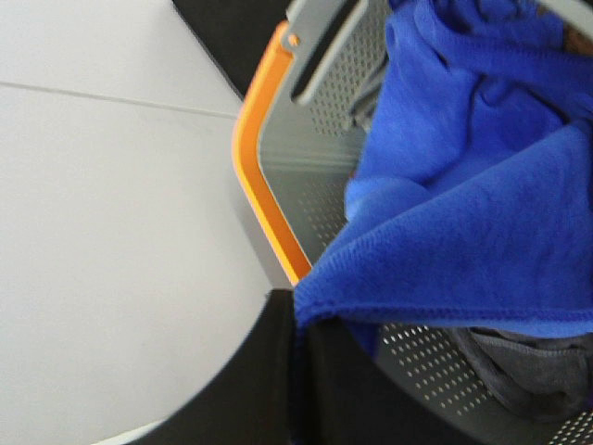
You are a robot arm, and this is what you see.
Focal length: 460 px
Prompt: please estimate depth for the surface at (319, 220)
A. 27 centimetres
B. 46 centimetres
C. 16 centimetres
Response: B. 46 centimetres

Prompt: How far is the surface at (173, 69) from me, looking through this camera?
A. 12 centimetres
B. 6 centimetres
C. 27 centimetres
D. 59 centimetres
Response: D. 59 centimetres

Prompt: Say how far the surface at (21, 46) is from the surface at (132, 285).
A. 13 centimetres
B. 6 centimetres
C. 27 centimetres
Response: C. 27 centimetres

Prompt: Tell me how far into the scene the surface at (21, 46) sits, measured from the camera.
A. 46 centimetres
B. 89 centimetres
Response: A. 46 centimetres

